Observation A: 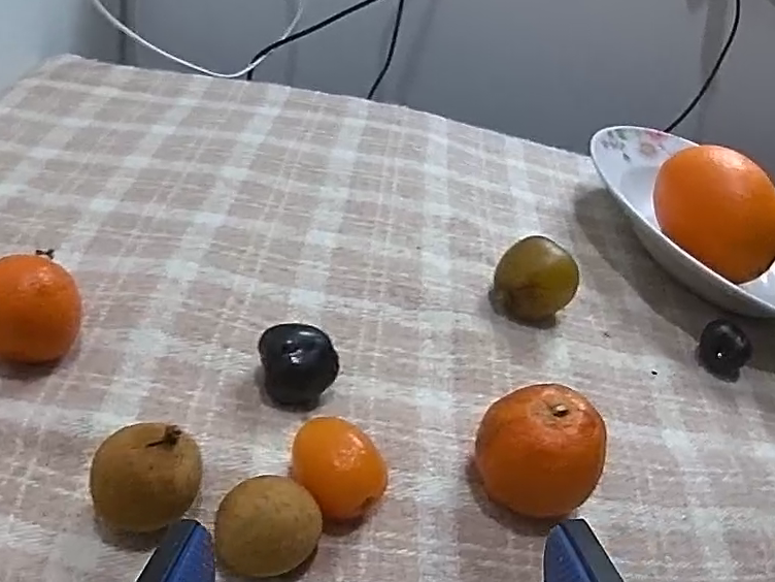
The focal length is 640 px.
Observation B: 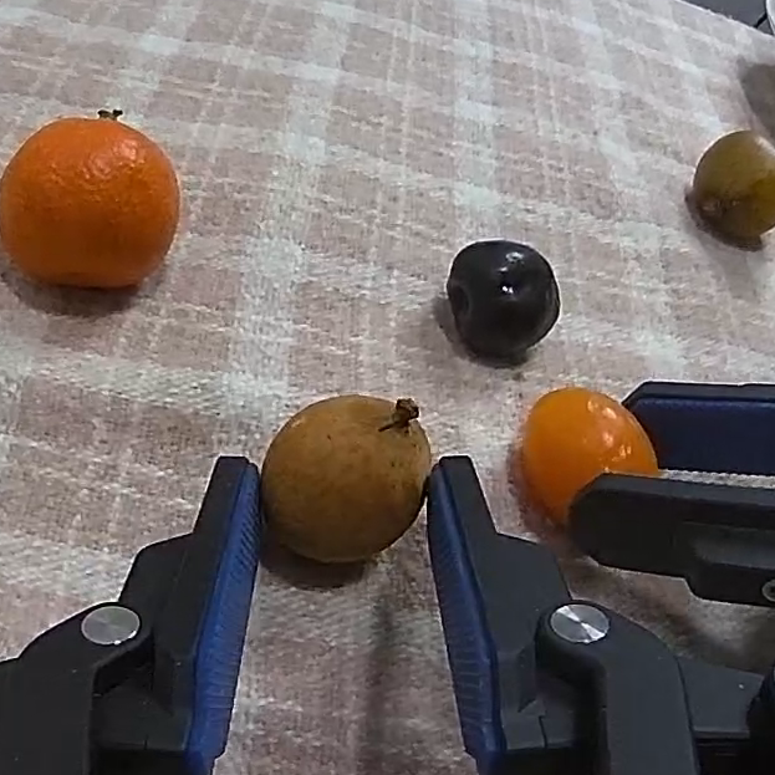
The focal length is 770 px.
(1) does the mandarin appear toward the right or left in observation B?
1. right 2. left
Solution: 2. left
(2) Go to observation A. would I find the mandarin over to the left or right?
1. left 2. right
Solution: 2. right
